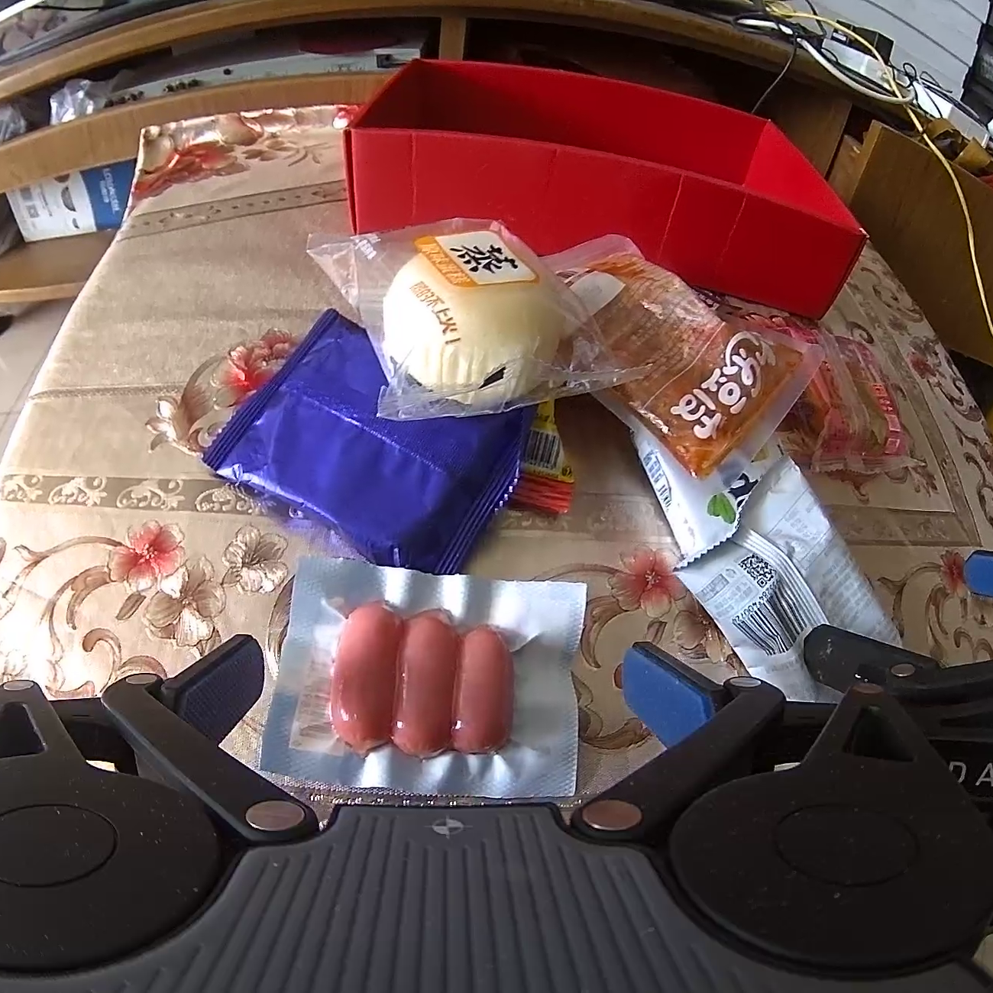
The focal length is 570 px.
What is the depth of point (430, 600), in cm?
17.7
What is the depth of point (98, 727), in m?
0.081
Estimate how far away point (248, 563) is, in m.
0.187
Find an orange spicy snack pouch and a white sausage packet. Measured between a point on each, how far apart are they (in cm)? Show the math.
Orange spicy snack pouch: at (717, 387), depth ≈ 18.2 cm
White sausage packet: at (539, 619), depth ≈ 17.2 cm
Offset in the image plane ≈ 10.2 cm
Depth offset = 18.2 − 17.2 = 1.0 cm
Straight-line distance = √(offset in the image plane² + depth offset²) = √(10.2² + 1.0²) = 10.2 cm
